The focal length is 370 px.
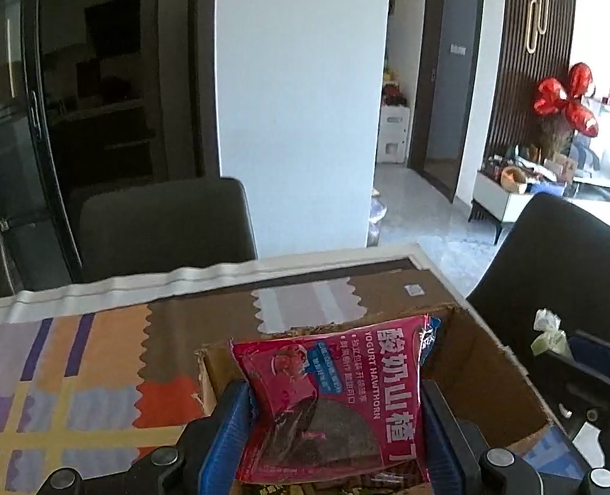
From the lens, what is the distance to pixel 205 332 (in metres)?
0.496

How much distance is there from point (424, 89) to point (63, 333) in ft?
11.580

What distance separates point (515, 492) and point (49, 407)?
0.517m

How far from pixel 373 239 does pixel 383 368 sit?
6.641 ft

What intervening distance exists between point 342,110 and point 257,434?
1.329m

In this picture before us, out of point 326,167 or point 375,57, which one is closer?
point 375,57

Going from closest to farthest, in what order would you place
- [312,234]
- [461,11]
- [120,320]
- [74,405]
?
[74,405]
[120,320]
[312,234]
[461,11]

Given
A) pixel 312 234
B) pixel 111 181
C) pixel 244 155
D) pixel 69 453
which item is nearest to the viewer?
pixel 69 453

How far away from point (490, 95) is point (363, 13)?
1484 millimetres

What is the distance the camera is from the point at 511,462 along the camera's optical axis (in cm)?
6.2

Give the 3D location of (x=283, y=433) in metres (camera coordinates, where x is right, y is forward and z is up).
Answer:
(-0.008, 0.106, -0.059)

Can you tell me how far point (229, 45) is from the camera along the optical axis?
1.097 metres

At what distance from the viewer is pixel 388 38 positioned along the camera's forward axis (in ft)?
11.717

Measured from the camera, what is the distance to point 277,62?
3.806 ft

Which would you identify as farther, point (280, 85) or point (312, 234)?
point (312, 234)

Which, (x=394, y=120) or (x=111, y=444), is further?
(x=394, y=120)

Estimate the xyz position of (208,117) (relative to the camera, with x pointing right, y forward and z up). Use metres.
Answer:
(-0.342, 1.210, 0.465)

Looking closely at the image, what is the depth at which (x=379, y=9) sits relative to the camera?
111.0cm

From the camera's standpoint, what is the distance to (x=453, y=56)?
2871mm

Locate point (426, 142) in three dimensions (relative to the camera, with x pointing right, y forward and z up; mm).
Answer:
(1205, 3456, 1089)

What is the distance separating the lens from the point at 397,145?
3541mm

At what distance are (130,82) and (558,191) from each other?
3647 millimetres

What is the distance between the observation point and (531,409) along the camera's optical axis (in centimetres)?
21.7
